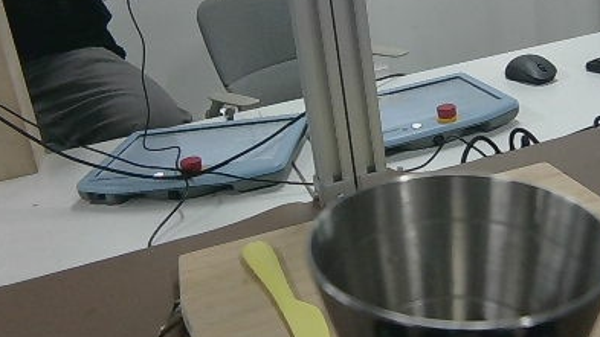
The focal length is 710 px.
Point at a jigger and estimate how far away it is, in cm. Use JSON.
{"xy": [463, 284], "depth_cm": 13.6}
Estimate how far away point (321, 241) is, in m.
0.118
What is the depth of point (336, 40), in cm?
60.4
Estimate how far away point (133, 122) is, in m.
1.301
